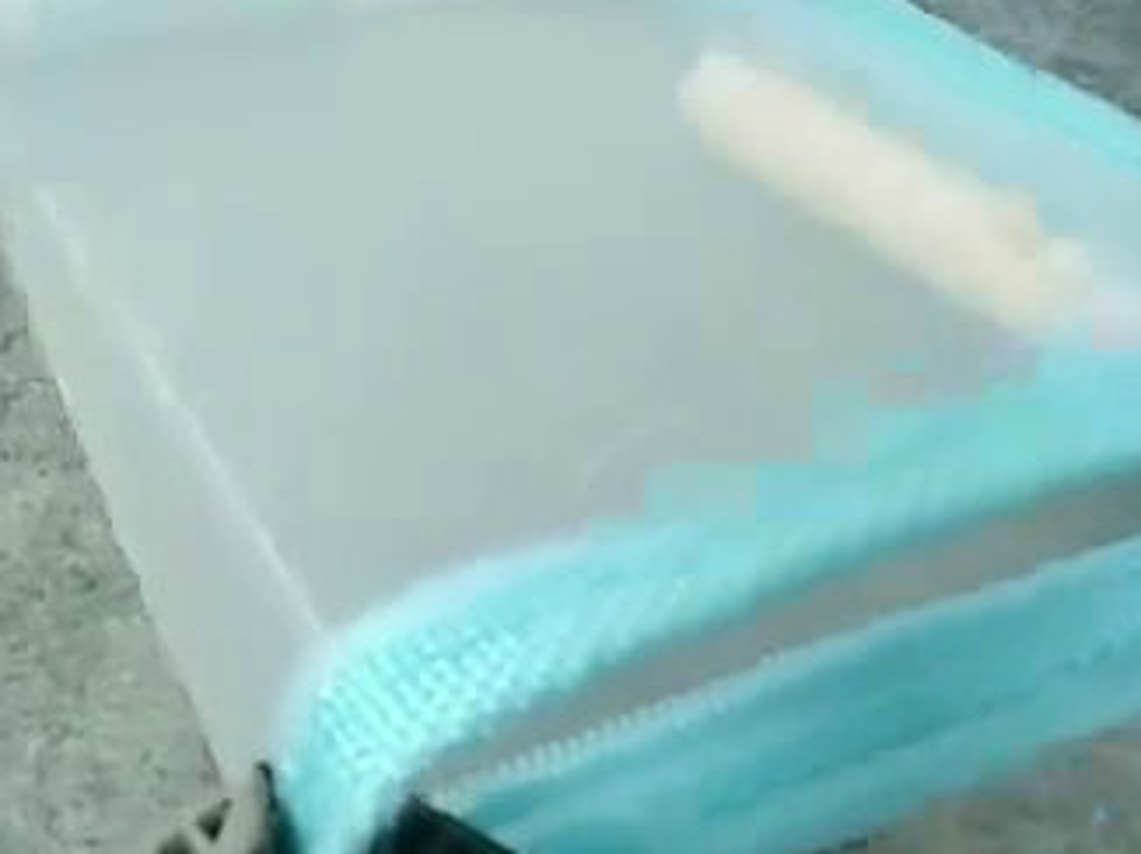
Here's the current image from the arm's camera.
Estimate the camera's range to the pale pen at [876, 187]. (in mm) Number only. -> 221
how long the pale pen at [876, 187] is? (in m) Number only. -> 0.065
